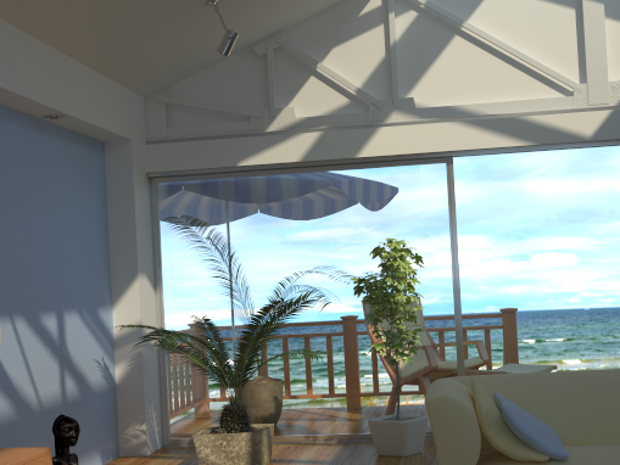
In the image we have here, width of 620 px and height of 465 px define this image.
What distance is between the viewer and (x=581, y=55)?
7.51m

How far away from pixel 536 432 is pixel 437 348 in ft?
10.2

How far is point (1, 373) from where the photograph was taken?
222 inches

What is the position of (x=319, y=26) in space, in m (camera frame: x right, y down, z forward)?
(0.07, -1.48, 7.77)

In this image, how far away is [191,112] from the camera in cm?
788

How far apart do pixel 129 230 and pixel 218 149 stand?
2.86 feet

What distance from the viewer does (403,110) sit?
7.61 metres

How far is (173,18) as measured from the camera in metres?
6.55

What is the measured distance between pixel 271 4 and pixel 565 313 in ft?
26.4

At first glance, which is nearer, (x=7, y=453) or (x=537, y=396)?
(x=7, y=453)

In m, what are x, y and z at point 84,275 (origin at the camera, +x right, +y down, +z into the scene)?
(-1.47, 0.28, 6.99)

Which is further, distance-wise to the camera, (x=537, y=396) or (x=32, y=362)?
(x=32, y=362)

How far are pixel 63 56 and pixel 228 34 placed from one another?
3.22 feet

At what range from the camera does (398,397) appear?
6989 mm

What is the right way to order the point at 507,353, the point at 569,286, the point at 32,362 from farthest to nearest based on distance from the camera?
1. the point at 569,286
2. the point at 507,353
3. the point at 32,362

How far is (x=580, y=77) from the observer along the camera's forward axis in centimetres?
751

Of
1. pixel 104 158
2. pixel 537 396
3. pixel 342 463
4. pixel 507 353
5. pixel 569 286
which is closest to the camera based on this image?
pixel 537 396

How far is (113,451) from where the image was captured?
24.1ft

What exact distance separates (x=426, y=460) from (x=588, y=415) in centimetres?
189

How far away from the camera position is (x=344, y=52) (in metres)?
7.74

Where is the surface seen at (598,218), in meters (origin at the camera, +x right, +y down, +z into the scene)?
(3.66, -0.18, 13.83)

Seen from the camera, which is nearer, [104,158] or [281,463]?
[281,463]

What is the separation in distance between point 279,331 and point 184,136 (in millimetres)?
1570
